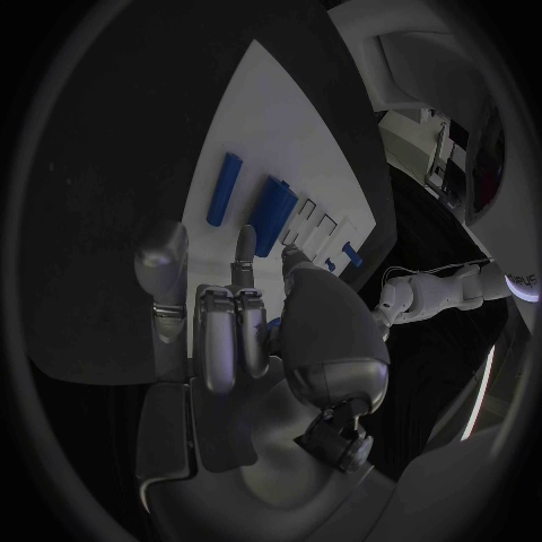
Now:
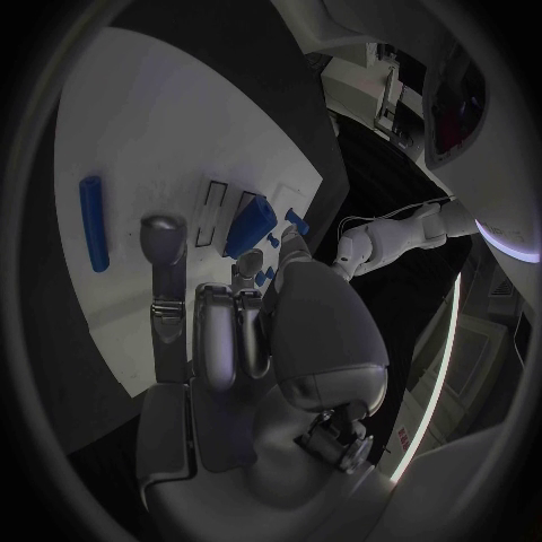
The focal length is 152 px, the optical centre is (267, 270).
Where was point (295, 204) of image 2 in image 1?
[352, 239]
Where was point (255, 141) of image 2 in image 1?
[335, 177]
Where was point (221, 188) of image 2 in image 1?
[310, 204]
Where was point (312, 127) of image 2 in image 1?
[374, 175]
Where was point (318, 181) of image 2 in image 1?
[372, 225]
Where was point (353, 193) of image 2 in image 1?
[399, 247]
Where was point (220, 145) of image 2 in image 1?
[314, 172]
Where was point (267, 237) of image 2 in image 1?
[325, 261]
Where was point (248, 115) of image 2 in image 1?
[334, 157]
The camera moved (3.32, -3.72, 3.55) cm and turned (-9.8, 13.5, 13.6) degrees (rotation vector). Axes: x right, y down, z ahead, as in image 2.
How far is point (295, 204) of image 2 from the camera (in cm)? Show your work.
Match in image 1: (352, 239)
Lens distortion: too large to triangulate
Depth by eye: about 27.1 cm
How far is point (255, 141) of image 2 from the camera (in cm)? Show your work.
Match in image 1: (335, 177)
Lens distortion: too large to triangulate
Depth by eye: about 13.8 cm
